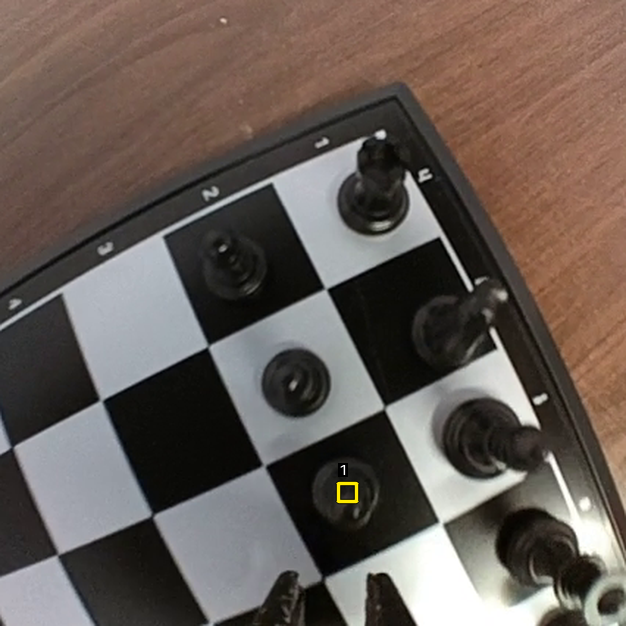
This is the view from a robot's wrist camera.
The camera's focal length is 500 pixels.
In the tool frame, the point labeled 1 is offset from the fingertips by 0 cm to the right, 1 cm up and 2 cm forward.
